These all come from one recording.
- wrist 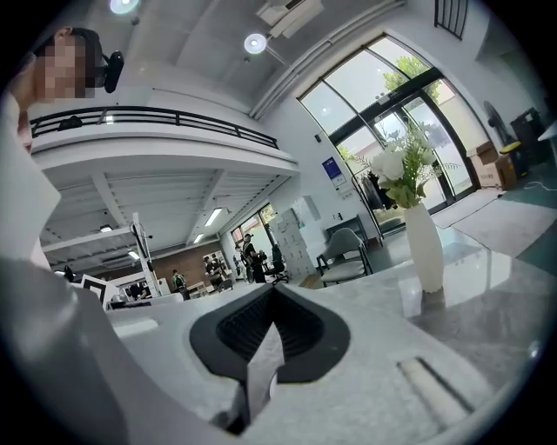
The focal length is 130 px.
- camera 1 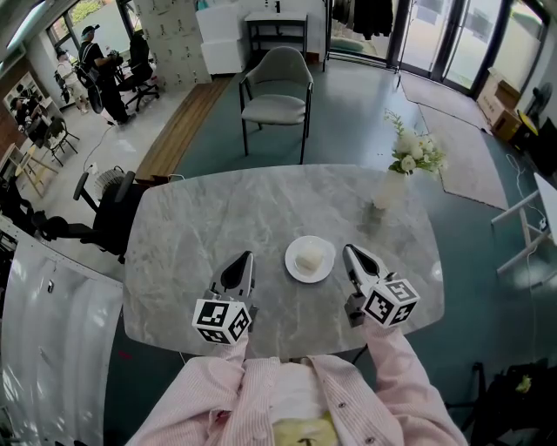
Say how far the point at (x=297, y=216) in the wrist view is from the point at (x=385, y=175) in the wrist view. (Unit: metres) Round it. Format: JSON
{"answer_m": 3.0}

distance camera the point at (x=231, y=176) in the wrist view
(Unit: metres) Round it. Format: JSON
{"answer_m": 2.7}

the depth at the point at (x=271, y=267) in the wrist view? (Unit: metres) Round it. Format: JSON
{"answer_m": 4.2}

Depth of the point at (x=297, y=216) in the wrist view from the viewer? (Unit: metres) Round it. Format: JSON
{"answer_m": 3.2}

